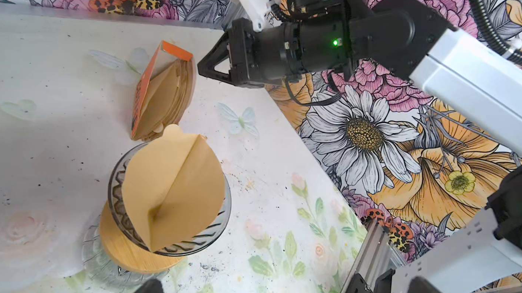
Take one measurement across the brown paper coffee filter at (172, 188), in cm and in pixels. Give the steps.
Actual size ≈ 8.7 cm
Edges: (145, 147), (201, 231)
Size in the image = √((201 - 145)² + (231 - 147)²) = 101 px
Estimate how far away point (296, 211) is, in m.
0.571
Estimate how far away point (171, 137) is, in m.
0.243
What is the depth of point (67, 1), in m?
0.479
